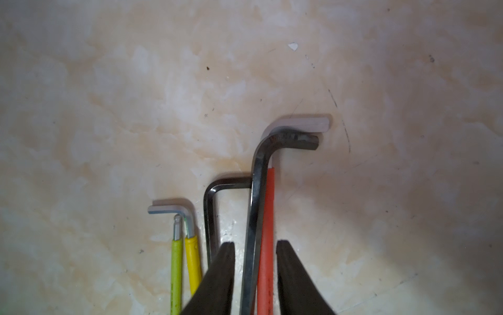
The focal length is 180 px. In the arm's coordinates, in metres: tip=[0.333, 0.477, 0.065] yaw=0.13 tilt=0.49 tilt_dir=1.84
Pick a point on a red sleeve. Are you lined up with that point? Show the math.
Red sleeve: pixel (266, 231)
Going straight down, the gripper lands at: (261, 232)
Gap right in the picture ≈ 0.004 m
Gap up in the picture ≈ -0.001 m
Picture right, in the arm's axes = (cos(yaw), sin(yaw)) = (cos(0.13), sin(0.13)) = (0.992, 0.130)
Picture up, in the arm's axes = (-sin(yaw), cos(yaw)) = (-0.130, 0.992)
Move = gap right × picture right + gap up × picture up = 0.004 × (0.992, 0.130) + (-0.001) × (-0.130, 0.992) = (0.004, 0.000) m
Goal = tip + move = (0.333, 0.477) + (0.004, 0.000) = (0.337, 0.477) m
Length of the move = √(0.004² + 0.000²) = 0.004 m
Lined up (within 0.02 m)? 0.004 < 0.02, so yes
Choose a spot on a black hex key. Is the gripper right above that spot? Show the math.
Black hex key: pixel (257, 191)
Going straight down, the gripper lands at: (261, 232)
Gap right in the picture ≈ -0.003 m
Gap up in the picture ≈ 0.029 m
Picture right, in the arm's axes = (cos(yaw), sin(yaw)) = (cos(0.13), sin(0.13)) = (0.992, 0.130)
Picture up, in the arm's axes = (-sin(yaw), cos(yaw)) = (-0.130, 0.992)
Move = gap right × picture right + gap up × picture up = -0.003 × (0.992, 0.130) + 0.029 × (-0.130, 0.992) = (-0.007, 0.028) m
Goal = tip + move = (0.333, 0.477) + (-0.007, 0.028) = (0.326, 0.505) m
Length of the move = √((-0.007)² + 0.028²) = 0.029 m
Lined up (within 0.02 m)? 0.029 ≥ 0.02, so no
